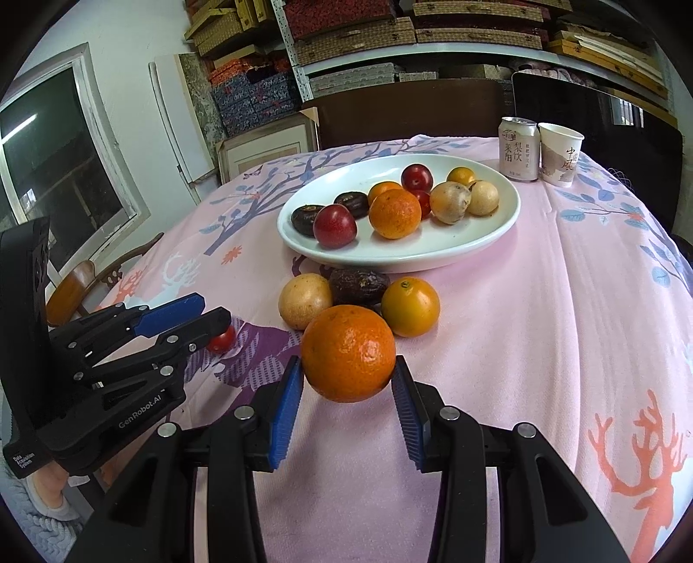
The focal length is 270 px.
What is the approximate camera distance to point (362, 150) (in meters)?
0.500

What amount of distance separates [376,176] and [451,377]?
302 mm

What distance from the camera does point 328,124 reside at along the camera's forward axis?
3.436 feet

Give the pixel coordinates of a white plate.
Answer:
[454,240]

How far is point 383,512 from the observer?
99mm

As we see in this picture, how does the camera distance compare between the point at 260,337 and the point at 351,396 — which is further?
the point at 260,337

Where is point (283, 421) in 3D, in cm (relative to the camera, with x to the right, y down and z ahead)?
(-2.2, 4.2, 8.1)

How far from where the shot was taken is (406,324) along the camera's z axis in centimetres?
15.6

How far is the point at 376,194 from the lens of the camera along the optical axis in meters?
0.260

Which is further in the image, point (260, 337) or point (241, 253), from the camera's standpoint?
point (241, 253)

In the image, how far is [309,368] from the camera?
0.110 meters

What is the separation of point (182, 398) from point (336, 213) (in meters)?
0.190

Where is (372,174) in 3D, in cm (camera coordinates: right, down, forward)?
(3.5, -17.4, 35.5)

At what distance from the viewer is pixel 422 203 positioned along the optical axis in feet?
0.816

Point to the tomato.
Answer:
[222,341]

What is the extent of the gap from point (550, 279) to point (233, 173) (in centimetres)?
154.5

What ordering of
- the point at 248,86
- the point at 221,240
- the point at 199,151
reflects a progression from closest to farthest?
the point at 221,240, the point at 248,86, the point at 199,151

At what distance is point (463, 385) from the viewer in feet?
0.458

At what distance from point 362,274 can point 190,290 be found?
0.229m
